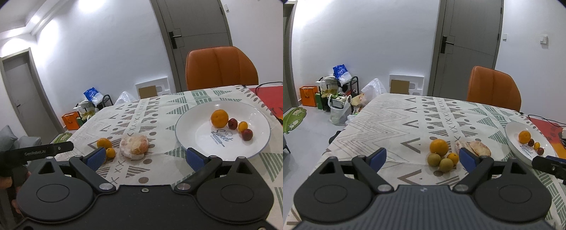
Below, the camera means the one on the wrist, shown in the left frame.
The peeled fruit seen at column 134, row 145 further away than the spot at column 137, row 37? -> no
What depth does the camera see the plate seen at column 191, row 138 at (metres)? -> Relative to the camera, the plate seen at column 191, row 138 sits at a depth of 0.27 m.
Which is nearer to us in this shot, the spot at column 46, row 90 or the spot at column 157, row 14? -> In the depth comparison of the spot at column 46, row 90 and the spot at column 157, row 14, the closer one is the spot at column 157, row 14.
